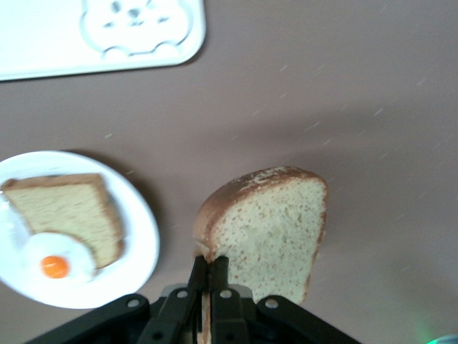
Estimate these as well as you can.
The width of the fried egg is 9.4 cm.
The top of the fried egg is 3.5 cm above the table.
